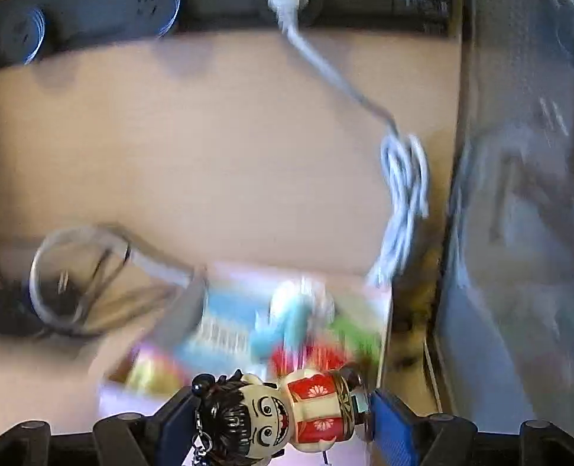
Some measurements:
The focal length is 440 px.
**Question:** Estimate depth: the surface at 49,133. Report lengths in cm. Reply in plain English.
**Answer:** It's roughly 43.9 cm from the lens.

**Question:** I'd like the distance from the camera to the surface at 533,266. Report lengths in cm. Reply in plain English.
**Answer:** It's roughly 21.5 cm from the lens.

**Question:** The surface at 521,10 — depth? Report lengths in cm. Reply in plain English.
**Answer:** Depth: 21.0 cm.

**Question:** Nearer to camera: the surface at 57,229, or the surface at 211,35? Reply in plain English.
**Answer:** The surface at 211,35, I think.

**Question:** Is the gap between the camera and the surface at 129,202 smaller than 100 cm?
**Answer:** Yes.

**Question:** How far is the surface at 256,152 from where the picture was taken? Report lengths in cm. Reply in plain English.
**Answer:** Close to 42.9 cm.

